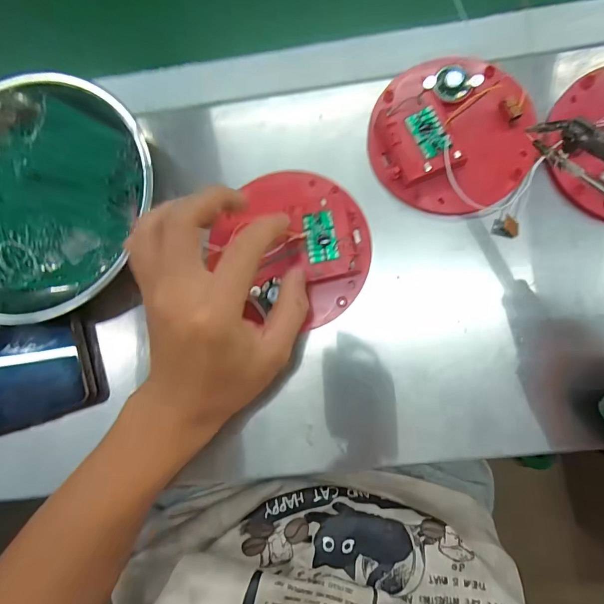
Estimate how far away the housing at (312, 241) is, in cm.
29.2
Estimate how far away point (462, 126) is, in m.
0.280
